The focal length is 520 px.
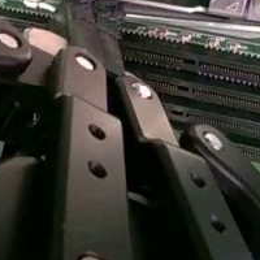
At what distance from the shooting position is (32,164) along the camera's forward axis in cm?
8.8

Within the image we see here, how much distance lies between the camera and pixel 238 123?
17.5cm

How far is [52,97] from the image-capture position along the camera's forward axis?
0.103 m

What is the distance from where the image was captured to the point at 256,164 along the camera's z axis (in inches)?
7.27

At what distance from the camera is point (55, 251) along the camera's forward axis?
2.57 inches

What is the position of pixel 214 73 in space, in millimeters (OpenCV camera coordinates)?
(26, -18, 165)

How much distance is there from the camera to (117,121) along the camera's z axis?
0.332 feet

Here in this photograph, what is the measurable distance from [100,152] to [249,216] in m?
0.039

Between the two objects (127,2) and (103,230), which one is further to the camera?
(127,2)

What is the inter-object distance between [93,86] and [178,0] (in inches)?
1.95

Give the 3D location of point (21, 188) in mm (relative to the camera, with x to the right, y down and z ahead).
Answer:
(-17, 9, 82)

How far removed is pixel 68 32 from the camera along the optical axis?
13.6 centimetres

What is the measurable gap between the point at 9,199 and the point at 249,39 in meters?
0.100

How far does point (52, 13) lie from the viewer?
0.527ft

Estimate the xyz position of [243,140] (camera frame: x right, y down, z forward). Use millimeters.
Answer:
(36, 3, 179)

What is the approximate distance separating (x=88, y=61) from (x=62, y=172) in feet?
0.160

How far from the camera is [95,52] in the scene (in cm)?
13.2

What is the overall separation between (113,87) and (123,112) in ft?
0.035

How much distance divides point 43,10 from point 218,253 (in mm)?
106
